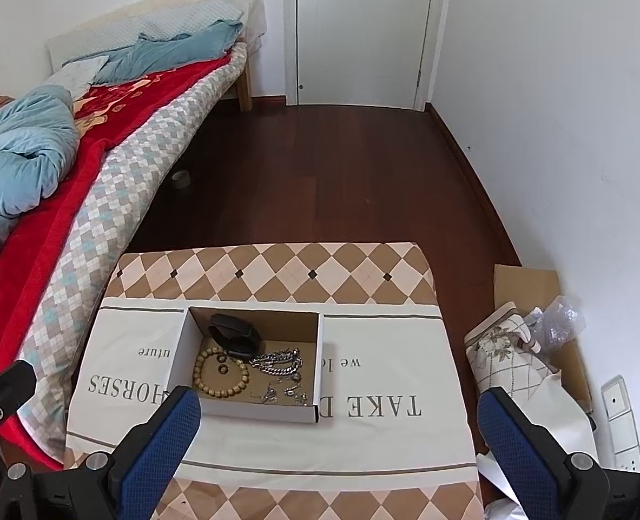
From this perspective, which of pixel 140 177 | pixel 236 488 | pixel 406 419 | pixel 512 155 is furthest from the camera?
pixel 512 155

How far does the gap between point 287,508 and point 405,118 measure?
2213 millimetres

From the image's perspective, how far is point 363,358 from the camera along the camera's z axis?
44.2 cm

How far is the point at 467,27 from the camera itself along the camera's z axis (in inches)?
52.28

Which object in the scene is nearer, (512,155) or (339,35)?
(512,155)

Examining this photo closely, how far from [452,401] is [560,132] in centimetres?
91.6

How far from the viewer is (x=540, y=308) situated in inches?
30.31

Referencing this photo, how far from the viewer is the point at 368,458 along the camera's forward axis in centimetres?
34.8

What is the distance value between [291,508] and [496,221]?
1.297 metres

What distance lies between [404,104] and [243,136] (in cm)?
111.5

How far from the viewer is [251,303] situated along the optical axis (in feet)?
1.648

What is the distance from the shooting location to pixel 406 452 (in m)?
0.351

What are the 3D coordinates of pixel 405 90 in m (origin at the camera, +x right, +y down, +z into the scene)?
(0.559, -1.171, 2.016)

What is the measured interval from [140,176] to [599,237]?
1218mm

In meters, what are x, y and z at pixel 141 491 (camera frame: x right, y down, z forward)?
(-0.048, 0.058, 0.061)

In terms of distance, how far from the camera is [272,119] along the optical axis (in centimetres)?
197.6

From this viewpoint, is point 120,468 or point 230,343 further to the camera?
point 230,343

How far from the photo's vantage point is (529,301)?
775mm

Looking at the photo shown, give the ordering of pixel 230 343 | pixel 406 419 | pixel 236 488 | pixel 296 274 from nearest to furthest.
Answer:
1. pixel 236 488
2. pixel 406 419
3. pixel 230 343
4. pixel 296 274

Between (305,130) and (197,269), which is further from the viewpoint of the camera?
(305,130)

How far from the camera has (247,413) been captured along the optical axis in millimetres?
363

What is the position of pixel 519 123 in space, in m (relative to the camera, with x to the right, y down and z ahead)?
(0.738, -0.538, 1.025)

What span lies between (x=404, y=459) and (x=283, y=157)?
5.045 feet
